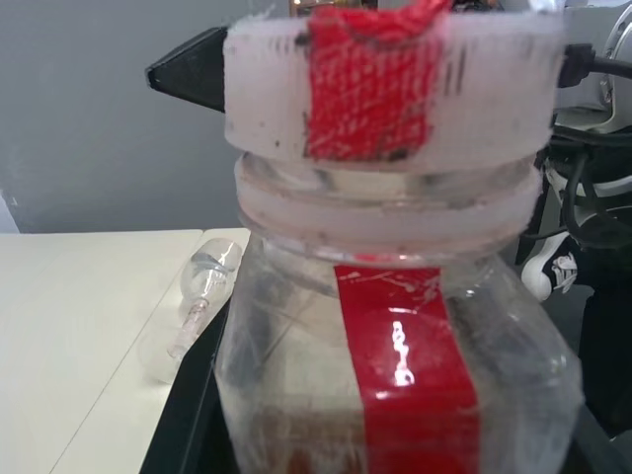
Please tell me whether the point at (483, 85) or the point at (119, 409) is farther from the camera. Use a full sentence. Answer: Given the point at (483, 85) and the point at (119, 409), the farther one from the lens is the point at (119, 409).
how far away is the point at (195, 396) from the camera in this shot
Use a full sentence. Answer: Seen from the camera, the point at (195, 396) lies at a depth of 64 mm.
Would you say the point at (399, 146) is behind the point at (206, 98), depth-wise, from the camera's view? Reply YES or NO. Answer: NO
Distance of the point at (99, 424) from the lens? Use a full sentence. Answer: The point at (99, 424) sits 319 mm from the camera.
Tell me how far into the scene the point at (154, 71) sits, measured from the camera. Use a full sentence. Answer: Relative to the camera, the point at (154, 71) sits at a depth of 109 mm.
